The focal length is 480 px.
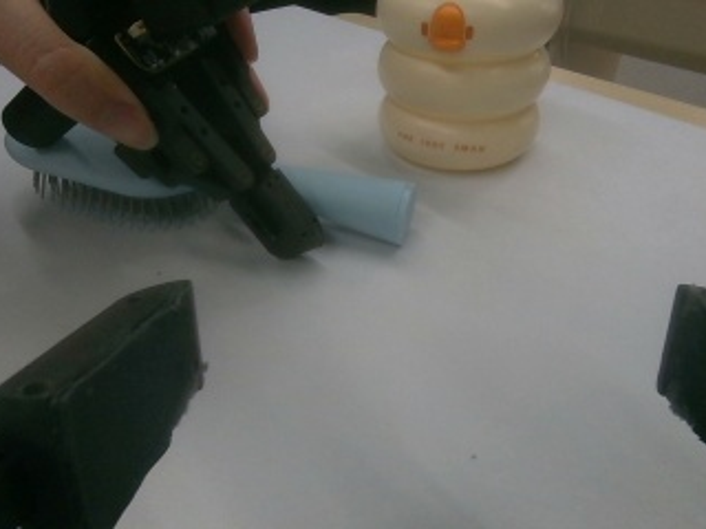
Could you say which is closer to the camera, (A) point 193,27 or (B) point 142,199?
(A) point 193,27

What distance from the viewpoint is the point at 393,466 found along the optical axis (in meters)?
0.156

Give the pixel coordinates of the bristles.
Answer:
(104, 192)

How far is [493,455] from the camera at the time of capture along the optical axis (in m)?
0.157

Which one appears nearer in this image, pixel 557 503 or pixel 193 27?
pixel 557 503

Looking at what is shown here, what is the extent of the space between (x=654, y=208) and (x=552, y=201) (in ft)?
0.185

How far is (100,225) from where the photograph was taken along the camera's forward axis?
0.266 meters

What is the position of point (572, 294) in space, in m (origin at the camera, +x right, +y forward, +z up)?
(0.100, 0.212, -0.014)

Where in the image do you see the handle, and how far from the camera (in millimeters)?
(365, 203), 233 millimeters

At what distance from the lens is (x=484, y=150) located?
27.8 cm

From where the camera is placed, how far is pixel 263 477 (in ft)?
0.512

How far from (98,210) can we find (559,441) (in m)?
0.259

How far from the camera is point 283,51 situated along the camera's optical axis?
47.3 centimetres

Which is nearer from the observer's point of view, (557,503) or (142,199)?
(557,503)

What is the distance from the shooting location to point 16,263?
0.244 m

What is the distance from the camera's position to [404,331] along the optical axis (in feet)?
0.655

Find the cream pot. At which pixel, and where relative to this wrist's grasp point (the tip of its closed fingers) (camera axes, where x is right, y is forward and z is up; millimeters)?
[464,82], offset (44, 142, 104)

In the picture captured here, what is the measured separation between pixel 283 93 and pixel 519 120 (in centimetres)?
20.0

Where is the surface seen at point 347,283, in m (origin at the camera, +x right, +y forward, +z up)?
(-0.002, 0.223, -0.009)

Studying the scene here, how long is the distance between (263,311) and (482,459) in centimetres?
10.8
